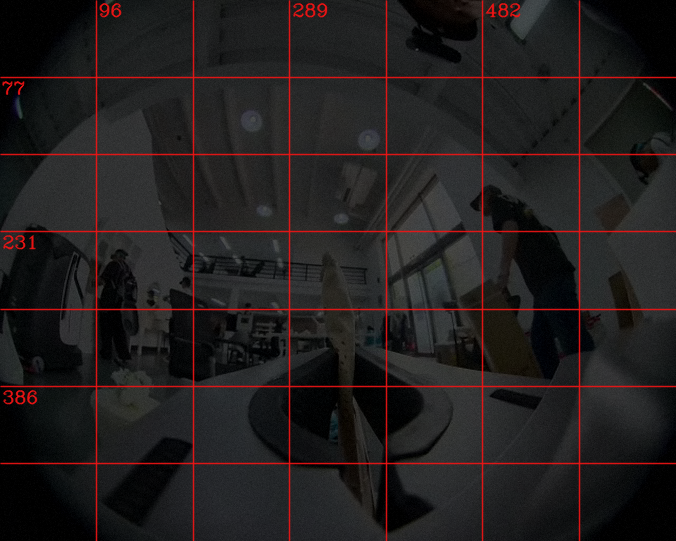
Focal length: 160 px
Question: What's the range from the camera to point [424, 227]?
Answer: 4.02 m

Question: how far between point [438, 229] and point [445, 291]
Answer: 1.49 m

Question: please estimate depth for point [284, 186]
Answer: 5.54 m

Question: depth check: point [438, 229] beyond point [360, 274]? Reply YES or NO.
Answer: NO

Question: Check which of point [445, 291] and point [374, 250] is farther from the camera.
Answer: Point [374, 250]

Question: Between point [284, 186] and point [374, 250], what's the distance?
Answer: 4.31 m

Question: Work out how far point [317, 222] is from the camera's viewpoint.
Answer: 6.92 m

